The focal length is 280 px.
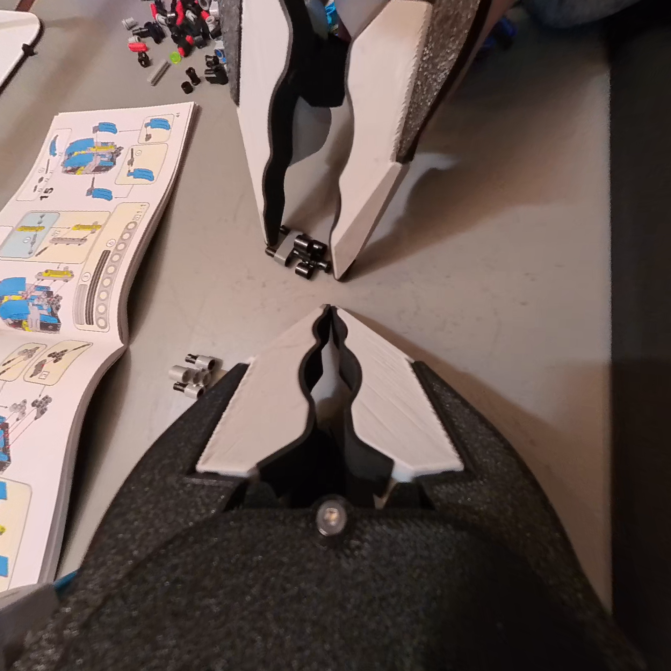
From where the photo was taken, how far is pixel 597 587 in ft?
0.365

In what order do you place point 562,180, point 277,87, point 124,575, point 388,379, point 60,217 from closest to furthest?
point 124,575 → point 388,379 → point 277,87 → point 562,180 → point 60,217

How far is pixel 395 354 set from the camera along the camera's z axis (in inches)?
3.91

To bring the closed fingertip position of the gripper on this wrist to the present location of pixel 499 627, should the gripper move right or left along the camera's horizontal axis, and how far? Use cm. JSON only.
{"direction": "right", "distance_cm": 2.3}

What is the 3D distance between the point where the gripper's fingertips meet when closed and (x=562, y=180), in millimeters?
142

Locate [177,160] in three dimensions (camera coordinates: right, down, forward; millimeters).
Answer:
(-111, -123, 198)

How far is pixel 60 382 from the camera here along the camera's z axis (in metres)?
0.154

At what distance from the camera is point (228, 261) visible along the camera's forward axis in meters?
0.175

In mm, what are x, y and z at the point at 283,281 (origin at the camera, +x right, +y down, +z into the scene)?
(-30, -32, 166)

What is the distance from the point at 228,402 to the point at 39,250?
0.676 ft

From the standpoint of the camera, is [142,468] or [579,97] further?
[579,97]

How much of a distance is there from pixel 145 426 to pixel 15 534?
78mm

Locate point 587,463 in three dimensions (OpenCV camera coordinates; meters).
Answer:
(0.109, 0.055, 0.122)

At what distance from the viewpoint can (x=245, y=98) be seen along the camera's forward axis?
124 mm

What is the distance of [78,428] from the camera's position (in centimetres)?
14.9

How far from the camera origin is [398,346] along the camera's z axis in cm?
14.7

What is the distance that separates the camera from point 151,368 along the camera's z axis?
0.166m

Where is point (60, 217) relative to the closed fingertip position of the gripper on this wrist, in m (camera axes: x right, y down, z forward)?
(-0.189, -0.067, 0.040)

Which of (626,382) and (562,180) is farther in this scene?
(562,180)

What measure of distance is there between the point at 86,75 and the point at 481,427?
392 mm

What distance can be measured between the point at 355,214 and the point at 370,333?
0.177 ft

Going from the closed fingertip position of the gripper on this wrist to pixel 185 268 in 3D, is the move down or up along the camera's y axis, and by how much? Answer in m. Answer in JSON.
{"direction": "up", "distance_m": 0.028}

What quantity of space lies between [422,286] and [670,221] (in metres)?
0.107

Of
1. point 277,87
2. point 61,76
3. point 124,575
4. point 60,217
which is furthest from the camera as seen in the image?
point 61,76

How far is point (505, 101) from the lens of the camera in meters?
0.172
